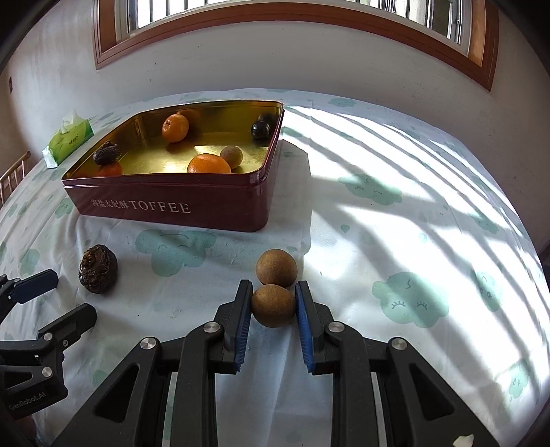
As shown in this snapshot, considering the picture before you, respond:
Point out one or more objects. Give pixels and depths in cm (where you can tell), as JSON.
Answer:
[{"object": "wood-framed window", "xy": [292, 12]}, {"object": "green tissue pack", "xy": [70, 137]}, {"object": "small round brown fruit", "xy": [273, 305], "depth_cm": 10.2}, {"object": "dark wrinkled fruit", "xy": [98, 268], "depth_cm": 11.1}, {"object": "red toffee tin", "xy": [165, 209], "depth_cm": 15.0}]

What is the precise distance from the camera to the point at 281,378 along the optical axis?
0.094 m

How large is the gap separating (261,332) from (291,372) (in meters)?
0.029

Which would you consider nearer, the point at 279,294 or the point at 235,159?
the point at 279,294

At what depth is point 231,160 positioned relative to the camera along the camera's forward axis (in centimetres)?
20.0

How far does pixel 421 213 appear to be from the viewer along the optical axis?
179 mm

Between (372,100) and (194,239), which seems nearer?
(194,239)

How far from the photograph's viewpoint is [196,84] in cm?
55.6

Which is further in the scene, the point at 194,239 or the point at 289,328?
the point at 194,239

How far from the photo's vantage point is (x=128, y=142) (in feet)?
0.815

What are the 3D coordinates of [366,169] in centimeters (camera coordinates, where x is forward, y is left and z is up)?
(22.2, -10.8, 7.4)

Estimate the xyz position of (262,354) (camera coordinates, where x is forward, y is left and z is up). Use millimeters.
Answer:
(103, 6, -67)

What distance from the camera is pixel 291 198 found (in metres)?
0.184

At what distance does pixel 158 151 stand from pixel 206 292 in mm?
226

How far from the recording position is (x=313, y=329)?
0.076 m

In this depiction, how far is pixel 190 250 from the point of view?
147mm

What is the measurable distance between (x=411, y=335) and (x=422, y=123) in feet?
1.750

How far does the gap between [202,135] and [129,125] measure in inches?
4.91
